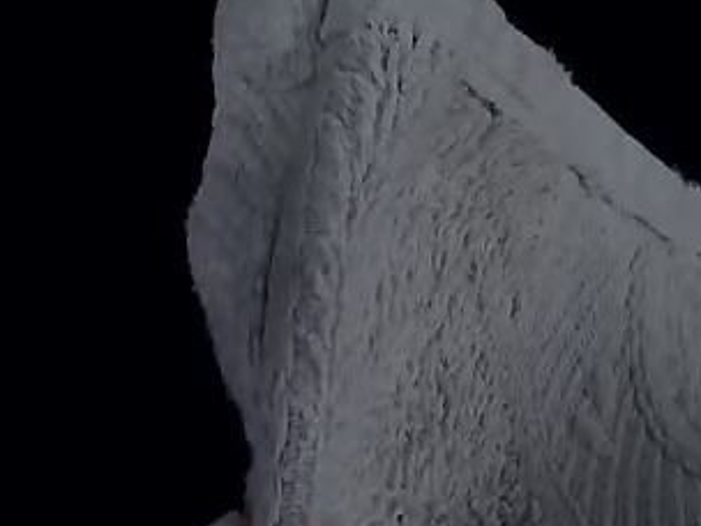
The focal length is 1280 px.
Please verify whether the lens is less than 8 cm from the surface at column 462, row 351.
No.
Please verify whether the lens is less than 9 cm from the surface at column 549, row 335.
No.
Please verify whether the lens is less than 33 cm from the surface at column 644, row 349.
Yes.
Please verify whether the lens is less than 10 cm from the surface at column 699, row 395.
No.
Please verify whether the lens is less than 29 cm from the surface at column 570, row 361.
Yes.
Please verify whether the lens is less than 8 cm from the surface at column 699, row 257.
No.
